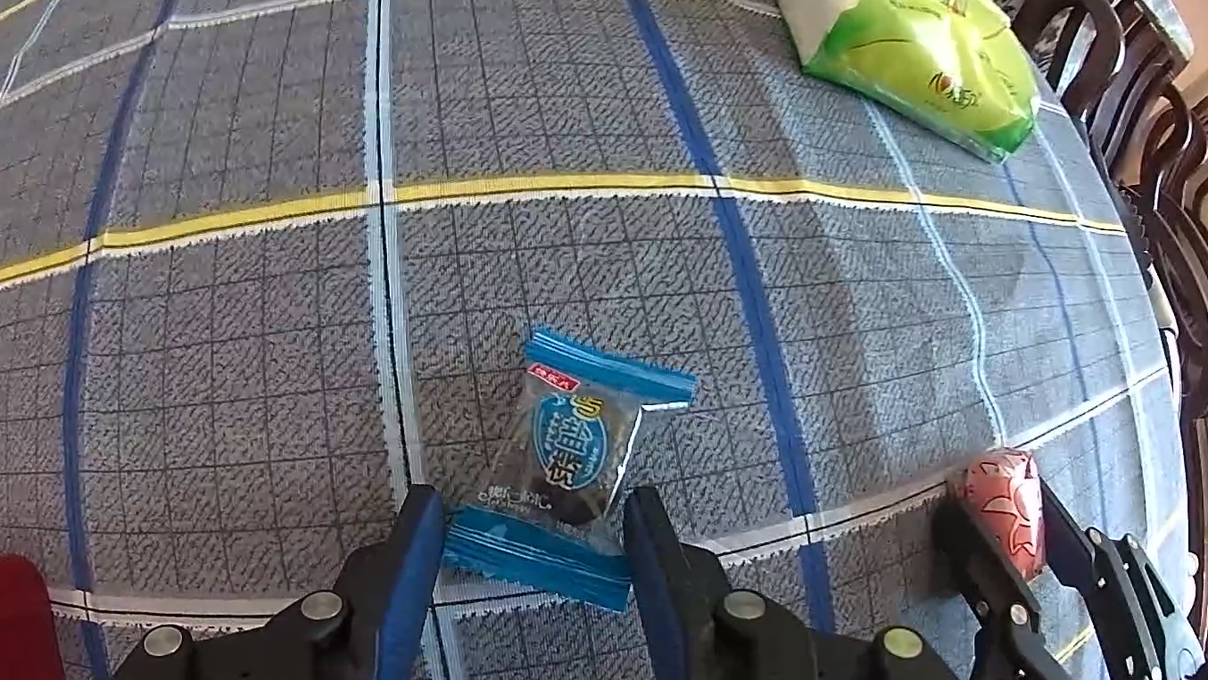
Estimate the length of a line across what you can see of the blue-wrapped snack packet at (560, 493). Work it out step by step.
Actual size: about 5.3 cm
Edges: (531, 585), (607, 354)
Apparent size = sqrt((607 - 531)^2 + (585 - 354)^2) = 243 px
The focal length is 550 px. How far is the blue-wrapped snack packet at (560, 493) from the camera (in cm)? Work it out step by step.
Depth = focal length * actual size / apparent size = 550 * 5.3 / 243 = 12.0 cm
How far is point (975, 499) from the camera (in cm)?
13.2
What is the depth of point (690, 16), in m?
0.193
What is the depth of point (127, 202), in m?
0.140
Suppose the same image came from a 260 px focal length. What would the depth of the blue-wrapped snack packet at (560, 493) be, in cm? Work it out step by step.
Depth = focal length * actual size / apparent size = 260 * 5.3 / 243 = 5.7 cm
